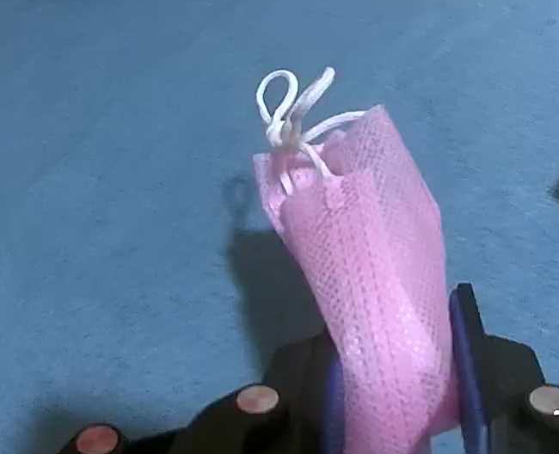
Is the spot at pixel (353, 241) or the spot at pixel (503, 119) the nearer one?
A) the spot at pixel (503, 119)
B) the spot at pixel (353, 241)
B) the spot at pixel (353, 241)
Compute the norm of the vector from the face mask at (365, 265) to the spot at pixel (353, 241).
6 millimeters.
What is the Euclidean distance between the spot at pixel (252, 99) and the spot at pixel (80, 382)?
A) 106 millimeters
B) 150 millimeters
B) 150 millimeters
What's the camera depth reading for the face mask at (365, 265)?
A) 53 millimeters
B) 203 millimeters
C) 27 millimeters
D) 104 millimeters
D) 104 millimeters
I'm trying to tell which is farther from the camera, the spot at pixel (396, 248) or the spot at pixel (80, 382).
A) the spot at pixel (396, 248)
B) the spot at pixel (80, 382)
B) the spot at pixel (80, 382)
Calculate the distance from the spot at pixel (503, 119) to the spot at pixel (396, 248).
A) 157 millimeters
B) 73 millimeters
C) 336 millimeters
A) 157 millimeters
